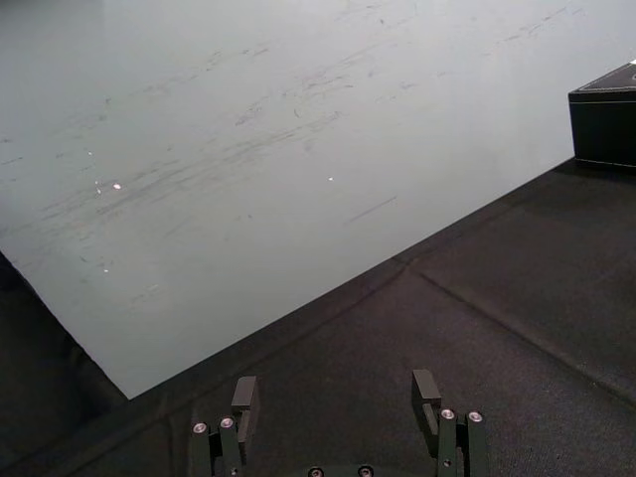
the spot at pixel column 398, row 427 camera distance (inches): 13.2
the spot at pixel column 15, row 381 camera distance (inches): 22.2
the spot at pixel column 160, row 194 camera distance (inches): 24.4
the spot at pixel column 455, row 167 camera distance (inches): 29.1
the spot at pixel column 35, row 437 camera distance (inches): 22.7
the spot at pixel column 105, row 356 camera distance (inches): 26.3
